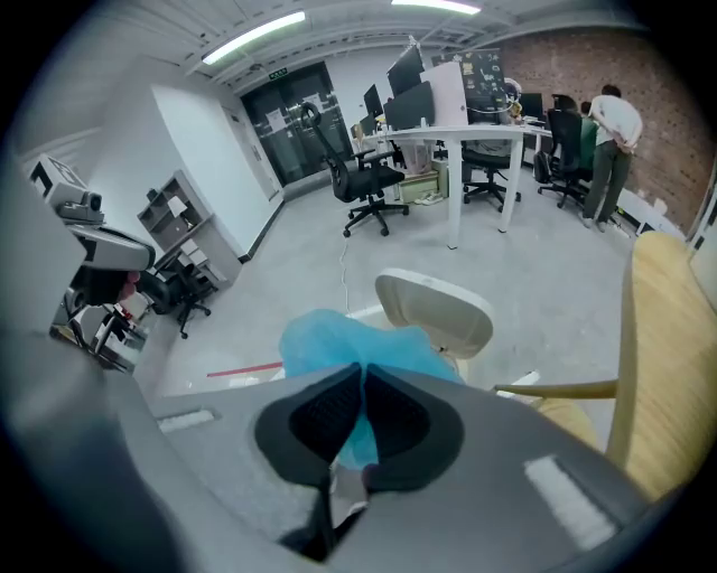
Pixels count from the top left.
Operator: What's the distance to point (x=222, y=216) from the camera position?
Robot: 1.51 m
Operator: What's the distance to point (x=420, y=184) from the camera position?
Robot: 1.59 m
Operator: What's the distance to point (x=299, y=215) from the camera position?
Robot: 2.43 m
Operator: What's the distance to point (x=263, y=229) from the camera position?
Robot: 2.28 m
Operator: What's the distance to point (x=247, y=206) from the camera position?
Robot: 2.03 m
